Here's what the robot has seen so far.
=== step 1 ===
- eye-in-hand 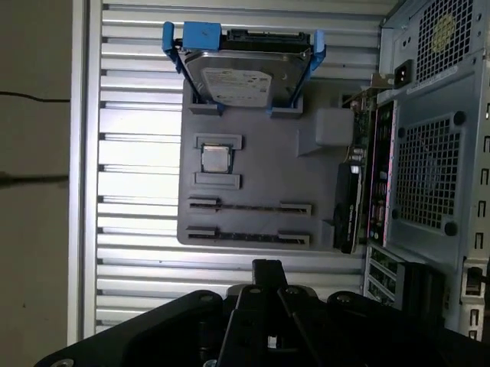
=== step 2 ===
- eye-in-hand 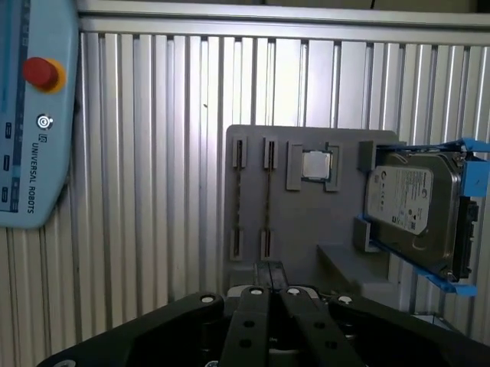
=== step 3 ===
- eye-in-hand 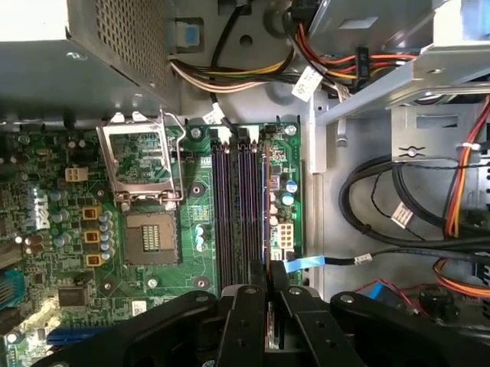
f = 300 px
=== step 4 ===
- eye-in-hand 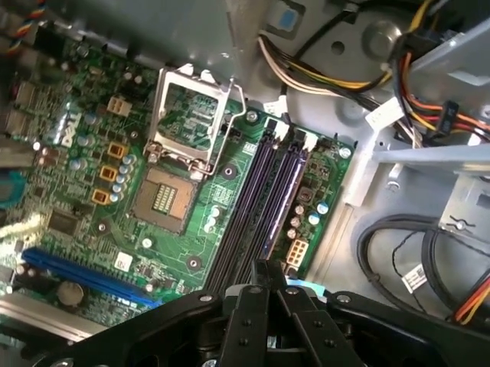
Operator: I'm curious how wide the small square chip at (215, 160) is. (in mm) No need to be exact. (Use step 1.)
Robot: 36
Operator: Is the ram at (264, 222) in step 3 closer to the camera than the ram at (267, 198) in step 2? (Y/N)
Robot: Y.
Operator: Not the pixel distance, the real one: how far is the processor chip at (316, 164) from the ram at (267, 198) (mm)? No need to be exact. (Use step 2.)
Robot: 70
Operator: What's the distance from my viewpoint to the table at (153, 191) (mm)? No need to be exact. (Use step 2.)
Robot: 373
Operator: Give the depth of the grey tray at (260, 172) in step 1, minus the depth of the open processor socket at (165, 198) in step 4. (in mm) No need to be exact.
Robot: 142
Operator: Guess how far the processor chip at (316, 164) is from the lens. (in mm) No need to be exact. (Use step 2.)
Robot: 357
